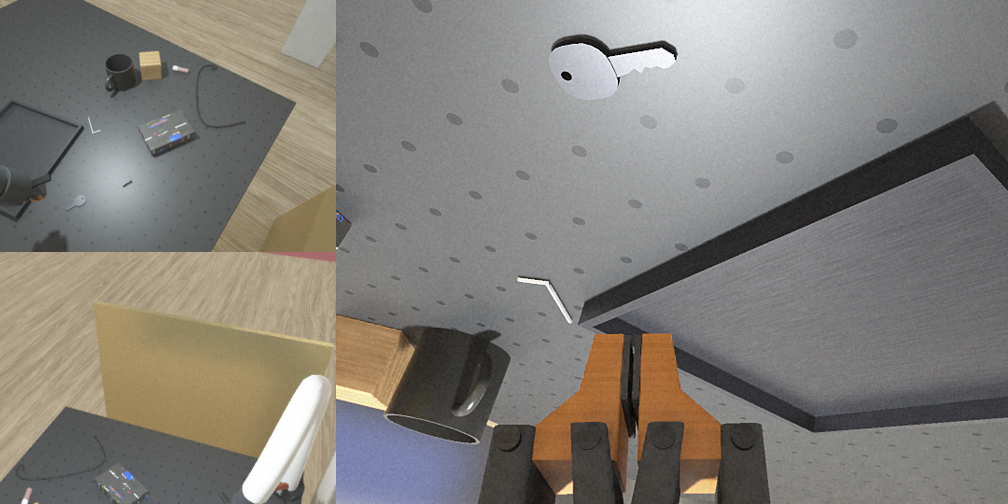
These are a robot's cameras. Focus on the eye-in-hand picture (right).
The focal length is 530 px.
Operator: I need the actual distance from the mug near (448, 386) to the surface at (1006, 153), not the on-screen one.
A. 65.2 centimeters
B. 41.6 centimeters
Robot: B
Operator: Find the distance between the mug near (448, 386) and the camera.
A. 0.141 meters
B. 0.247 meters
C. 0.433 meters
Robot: C
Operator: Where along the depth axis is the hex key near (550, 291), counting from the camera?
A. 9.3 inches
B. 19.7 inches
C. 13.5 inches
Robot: C
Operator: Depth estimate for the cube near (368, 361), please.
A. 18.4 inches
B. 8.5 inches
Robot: A
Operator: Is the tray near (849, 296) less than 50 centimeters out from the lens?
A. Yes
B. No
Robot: A
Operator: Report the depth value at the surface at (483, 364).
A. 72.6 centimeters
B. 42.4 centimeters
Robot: B
